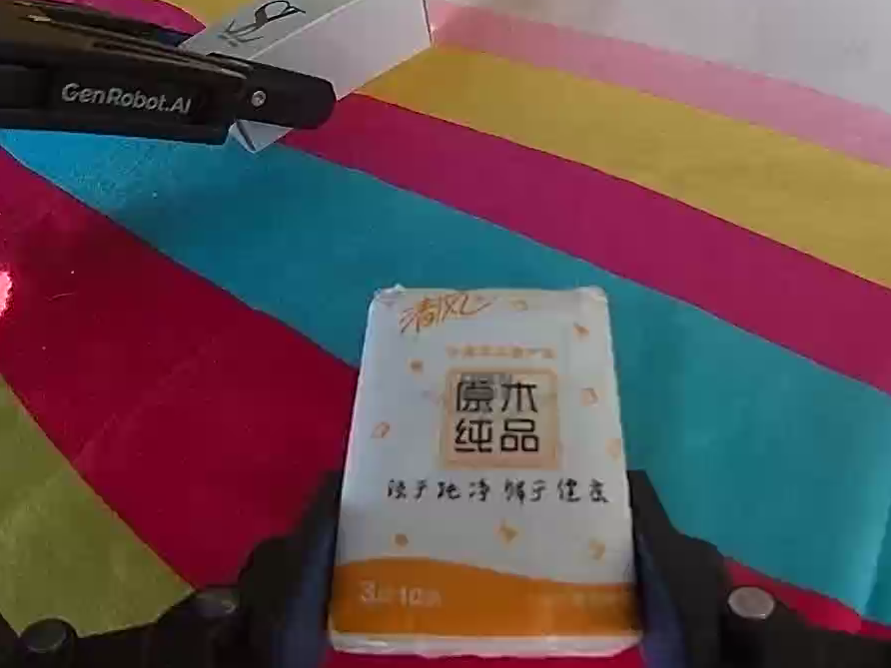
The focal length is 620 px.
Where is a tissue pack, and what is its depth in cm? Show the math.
Pixel: (487, 472)
Opposite edges: (343, 471), (626, 473)
Size in the image = sqrt((626 - 343)**2 + (473 - 471)**2) = 283 px
True size ~ 5.0 cm
Depth = focal length * true size / size in the image = 620 * 5.0 / 283 = 11.0 cm
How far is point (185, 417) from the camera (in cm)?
12.5
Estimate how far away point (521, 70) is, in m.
0.215
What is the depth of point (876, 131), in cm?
19.0
